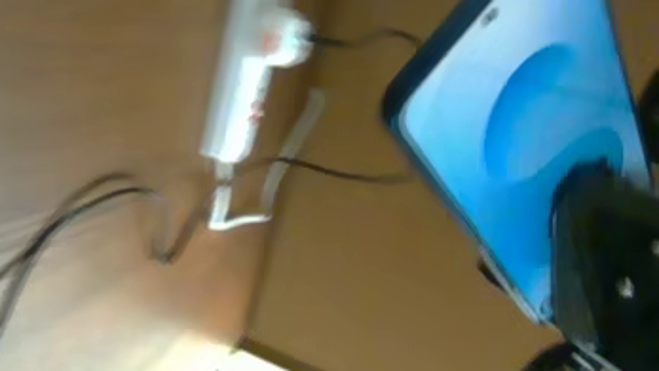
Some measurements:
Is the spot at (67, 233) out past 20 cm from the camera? Yes
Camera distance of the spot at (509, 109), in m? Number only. 0.187
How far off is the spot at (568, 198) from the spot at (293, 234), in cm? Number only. 78.9
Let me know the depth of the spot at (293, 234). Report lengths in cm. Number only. 100.3
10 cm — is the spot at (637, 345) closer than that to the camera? No
